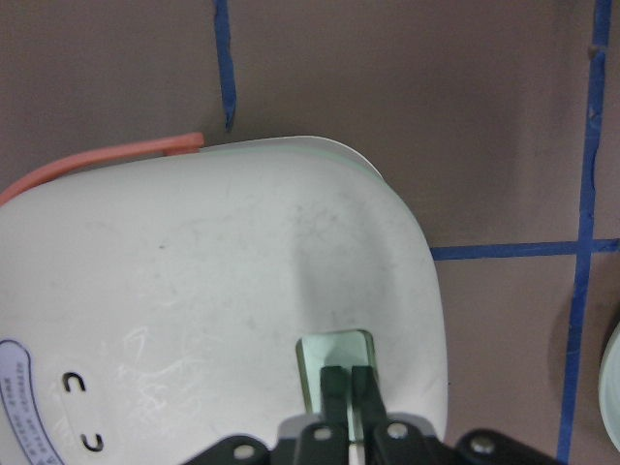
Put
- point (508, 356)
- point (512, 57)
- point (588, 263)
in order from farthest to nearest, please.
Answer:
point (508, 356)
point (588, 263)
point (512, 57)

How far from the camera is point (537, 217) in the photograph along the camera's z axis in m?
0.317

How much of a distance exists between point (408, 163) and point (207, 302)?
0.206 m

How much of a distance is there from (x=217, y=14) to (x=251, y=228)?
0.701 feet

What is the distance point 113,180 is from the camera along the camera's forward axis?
0.152m

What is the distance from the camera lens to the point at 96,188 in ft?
0.494

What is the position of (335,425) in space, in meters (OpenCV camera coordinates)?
(0.005, 0.053, 0.120)

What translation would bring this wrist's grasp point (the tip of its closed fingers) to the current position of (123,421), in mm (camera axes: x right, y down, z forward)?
(-80, 9, 0)

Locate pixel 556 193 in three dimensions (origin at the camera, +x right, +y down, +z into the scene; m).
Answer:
(0.167, -0.025, 0.311)

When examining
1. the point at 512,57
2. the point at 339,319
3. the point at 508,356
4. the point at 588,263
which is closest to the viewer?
the point at 339,319

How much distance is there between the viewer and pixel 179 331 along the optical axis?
150 mm

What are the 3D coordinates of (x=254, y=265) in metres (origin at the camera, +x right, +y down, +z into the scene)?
(-0.020, 0.012, 0.144)

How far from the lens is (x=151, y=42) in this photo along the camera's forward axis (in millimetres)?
302

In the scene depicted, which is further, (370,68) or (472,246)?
(472,246)

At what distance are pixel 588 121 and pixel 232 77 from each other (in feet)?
0.791

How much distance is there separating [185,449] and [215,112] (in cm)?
22.1

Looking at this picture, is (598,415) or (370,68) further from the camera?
(598,415)

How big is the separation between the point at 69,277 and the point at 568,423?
0.382 meters

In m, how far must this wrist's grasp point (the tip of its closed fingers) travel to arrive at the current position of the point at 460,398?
0.238

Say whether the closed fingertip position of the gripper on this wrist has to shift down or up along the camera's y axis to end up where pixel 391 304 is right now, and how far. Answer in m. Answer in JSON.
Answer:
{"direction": "up", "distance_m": 0.035}

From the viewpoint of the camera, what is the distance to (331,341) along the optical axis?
5.84 inches

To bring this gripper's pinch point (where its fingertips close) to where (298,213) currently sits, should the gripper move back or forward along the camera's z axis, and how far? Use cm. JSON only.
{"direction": "back", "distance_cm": 1.9}

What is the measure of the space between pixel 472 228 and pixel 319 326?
0.209m

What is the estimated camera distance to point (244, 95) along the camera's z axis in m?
0.307

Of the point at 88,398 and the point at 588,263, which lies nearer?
the point at 88,398

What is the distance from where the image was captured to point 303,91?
30.4 cm

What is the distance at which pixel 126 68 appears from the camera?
30.8cm
